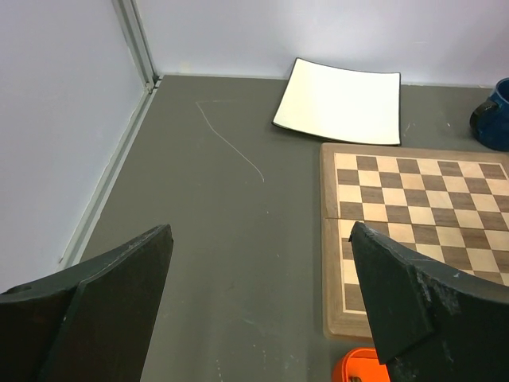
Advancing 39 cm: do the gripper fingertips stop short of the board at pixel (439, 202)?
No
in the frame, does the board at pixel (439, 202) sit left or right of the orange tray at pixel (359, 362)?
Right
For moving the orange tray at pixel (359, 362) to the board at pixel (439, 202), state the direction in the image: up or down.
Up
